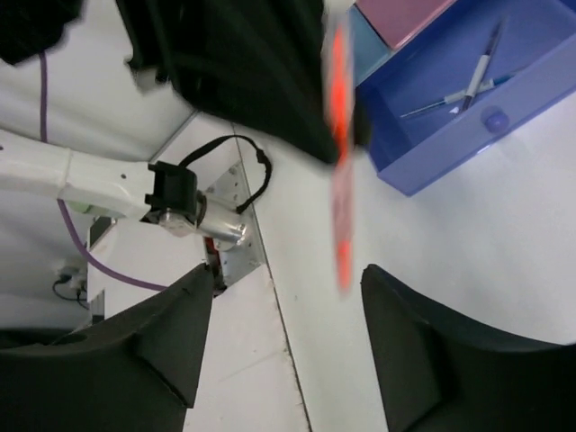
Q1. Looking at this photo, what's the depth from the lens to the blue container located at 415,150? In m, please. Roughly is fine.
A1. Roughly 0.33 m.

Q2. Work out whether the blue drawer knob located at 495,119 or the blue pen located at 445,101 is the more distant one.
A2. The blue pen.

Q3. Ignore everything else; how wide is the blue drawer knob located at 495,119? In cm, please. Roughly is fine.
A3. Roughly 2 cm.

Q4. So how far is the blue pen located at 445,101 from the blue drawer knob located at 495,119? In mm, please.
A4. Roughly 90 mm.

